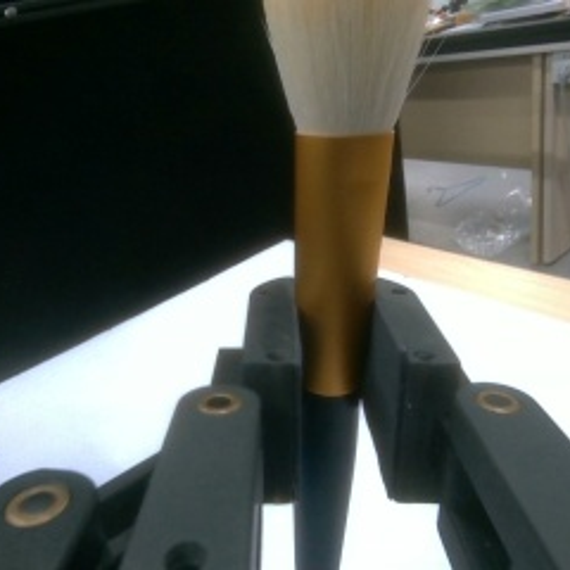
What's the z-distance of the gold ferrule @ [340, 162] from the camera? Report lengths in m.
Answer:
approximately 0.08 meters
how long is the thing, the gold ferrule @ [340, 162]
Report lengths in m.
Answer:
approximately 0.05 meters
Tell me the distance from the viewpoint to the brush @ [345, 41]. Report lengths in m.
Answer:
approximately 0.07 meters
